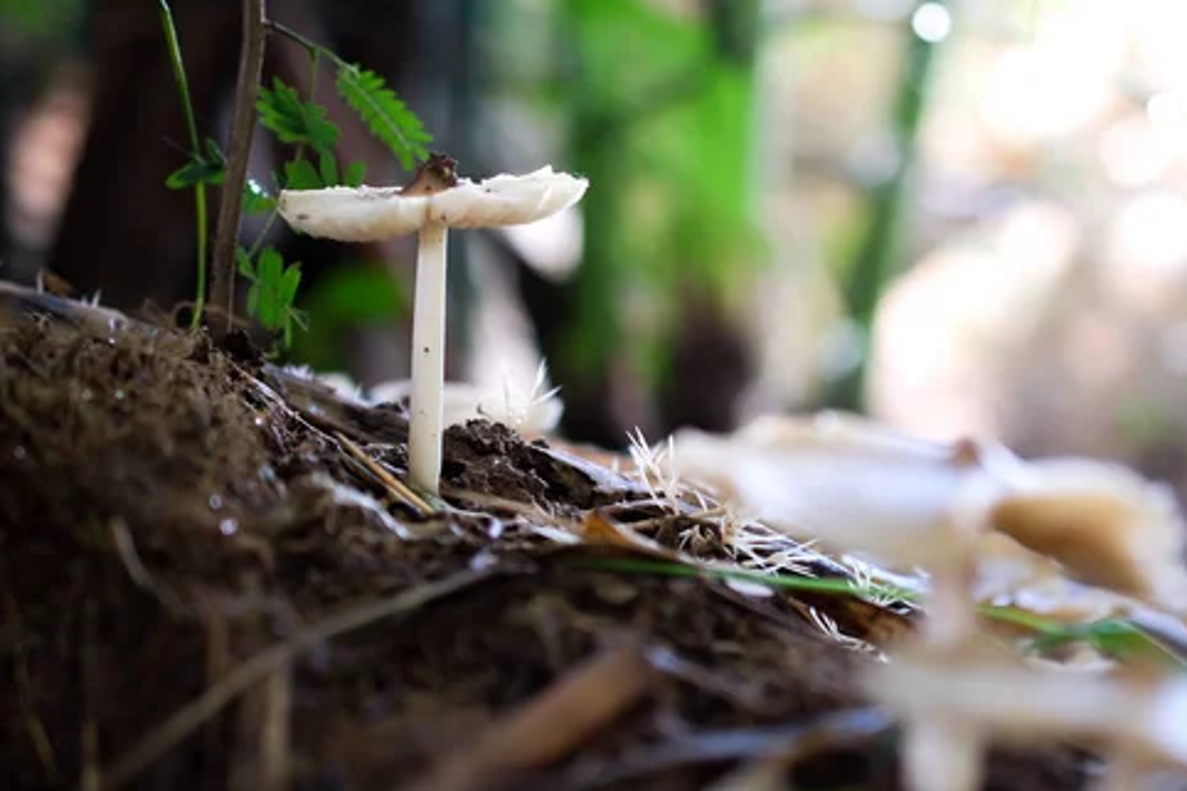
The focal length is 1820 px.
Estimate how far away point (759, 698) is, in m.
0.28
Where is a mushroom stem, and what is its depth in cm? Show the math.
Location: (427, 363)
Edges: (424, 494), (432, 225)
Apparent size = √((432 − 424)² + (494 − 225)²) = 269 px
Real size ≈ 5.1 cm
Depth = focal length × real size ÷ apparent size = 1820 × 5.1 ÷ 269 = 34.5 cm
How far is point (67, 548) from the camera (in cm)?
29.4
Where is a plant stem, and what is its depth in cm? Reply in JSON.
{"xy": [897, 178], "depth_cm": 104.7}
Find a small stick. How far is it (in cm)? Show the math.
Location: (385, 476)
Edges: (336, 432), (432, 516)
Apparent size = √((432 − 336)² + (516 − 432)²) = 128 px
Real size ≈ 2.4 cm
Depth = focal length × real size ÷ apparent size = 1820 × 2.4 ÷ 128 = 34.1 cm
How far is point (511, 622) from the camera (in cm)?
29.2
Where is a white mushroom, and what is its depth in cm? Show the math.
Location: (432, 227)
Edges: (410, 481), (442, 156)
Apparent size = √((442 − 410)² + (481 − 156)²) = 327 px
Real size ≈ 5.9 cm
Depth = focal length × real size ÷ apparent size = 1820 × 5.9 ÷ 327 = 32.8 cm
